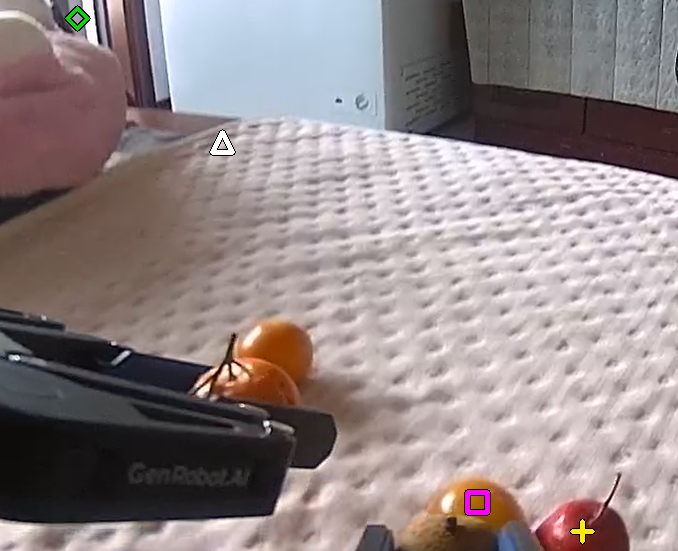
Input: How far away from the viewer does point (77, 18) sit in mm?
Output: 2342 mm.
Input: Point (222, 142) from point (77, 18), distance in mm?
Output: 2032 mm.
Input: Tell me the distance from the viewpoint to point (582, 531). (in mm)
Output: 198 mm.
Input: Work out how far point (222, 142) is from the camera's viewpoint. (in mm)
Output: 658 mm.
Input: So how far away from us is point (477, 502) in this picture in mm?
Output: 142 mm.
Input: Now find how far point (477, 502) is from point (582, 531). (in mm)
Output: 76 mm.
